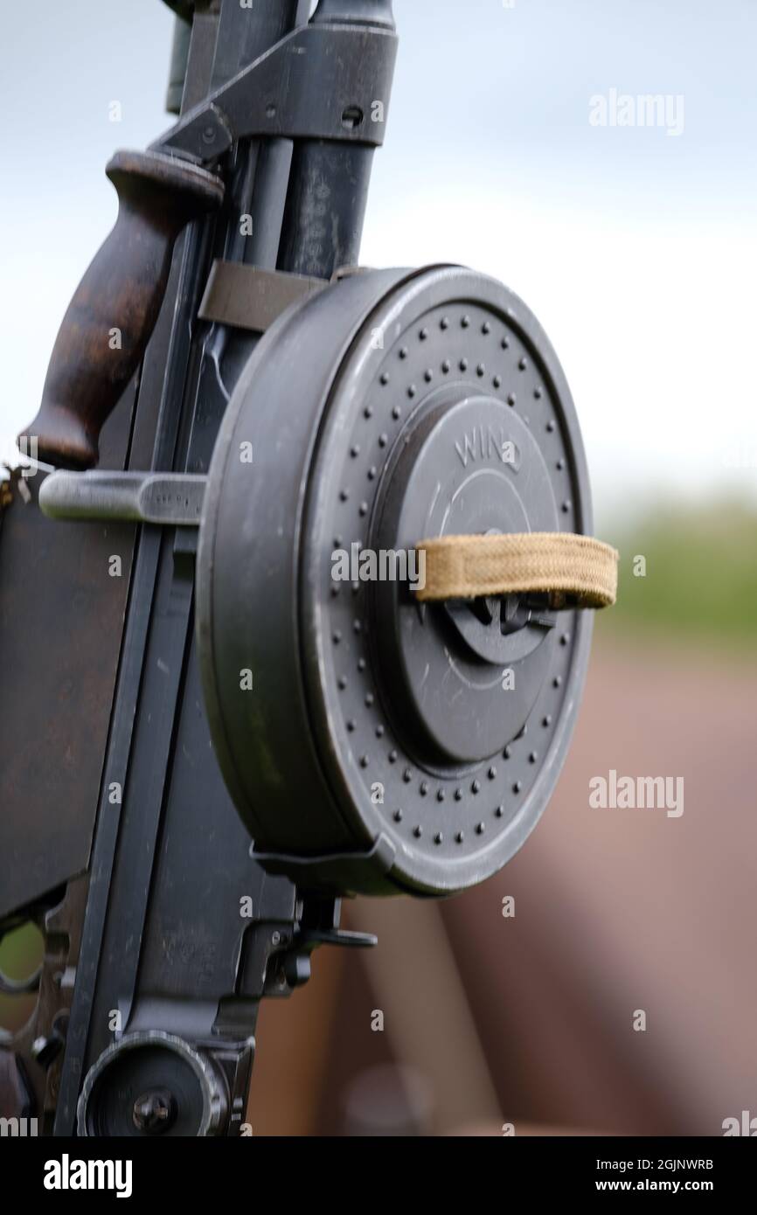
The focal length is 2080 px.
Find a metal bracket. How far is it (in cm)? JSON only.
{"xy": [296, 93], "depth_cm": 78.9}
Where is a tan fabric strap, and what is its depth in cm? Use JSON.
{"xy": [520, 566], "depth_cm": 69.3}
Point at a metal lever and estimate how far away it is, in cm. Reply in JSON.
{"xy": [125, 497], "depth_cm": 77.5}
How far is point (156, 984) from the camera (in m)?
0.801
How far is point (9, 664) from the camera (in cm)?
85.6
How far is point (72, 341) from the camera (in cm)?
77.7
